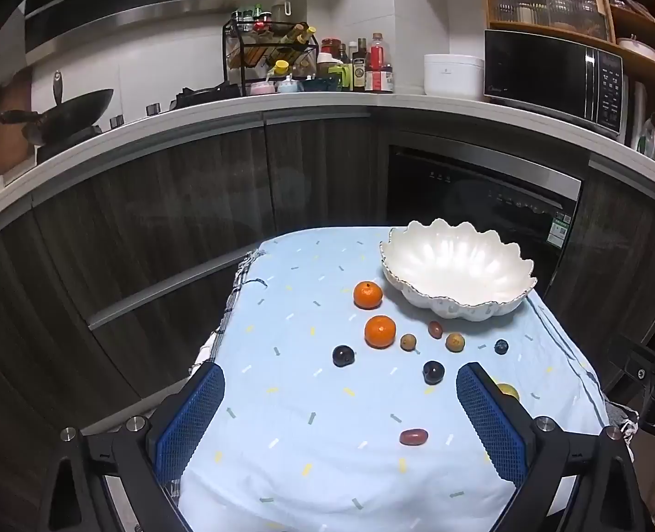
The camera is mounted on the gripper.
which farther the spot at pixel [220, 167] vs the spot at pixel [101, 205]: the spot at pixel [220, 167]
the spot at pixel [358, 487] or the spot at pixel [220, 212] farther away: the spot at pixel [220, 212]
point-to-point distance the spot at pixel [169, 228]–the spot at pixel [492, 449]: 0.689 m
measured depth of the spot at pixel [492, 449]: 0.066 m
the spot at pixel [393, 179] z distance from camera: 0.881 m
